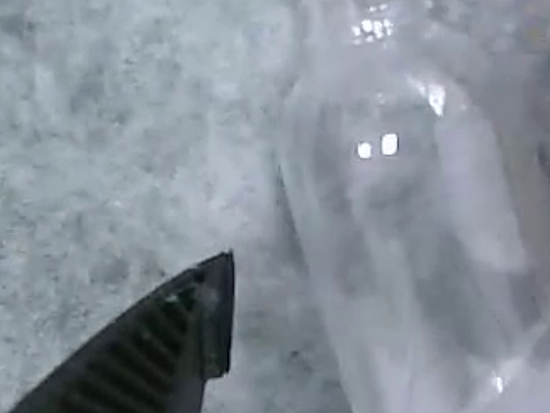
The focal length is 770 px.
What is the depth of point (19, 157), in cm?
14.0
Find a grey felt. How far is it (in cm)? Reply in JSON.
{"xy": [31, 19], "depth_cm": 13.4}
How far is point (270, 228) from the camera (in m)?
0.155
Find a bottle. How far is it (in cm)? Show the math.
Position in the image: (409, 169)
Endpoints: (313, 288), (548, 228)
Span in the image = √((548 - 313)² + (288 - 228)²) = 243 px
True span ≈ 5.3 cm
Depth = focal length · true span / span in the image = 770 · 5.3 / 243 = 16.8 cm
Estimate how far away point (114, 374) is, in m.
0.104
